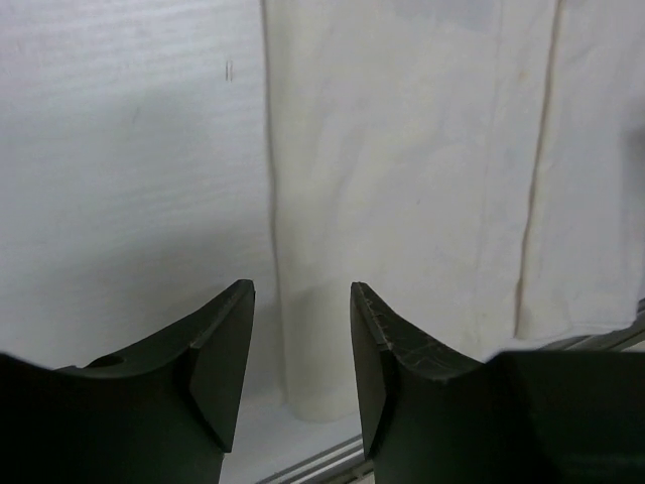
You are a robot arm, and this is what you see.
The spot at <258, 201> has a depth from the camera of 7 in.
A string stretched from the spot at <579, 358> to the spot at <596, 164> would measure 11 in.
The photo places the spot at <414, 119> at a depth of 8 in.
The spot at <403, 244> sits 8 in from the camera.
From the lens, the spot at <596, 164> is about 10 in away.
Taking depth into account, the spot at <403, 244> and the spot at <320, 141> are 3 in apart.
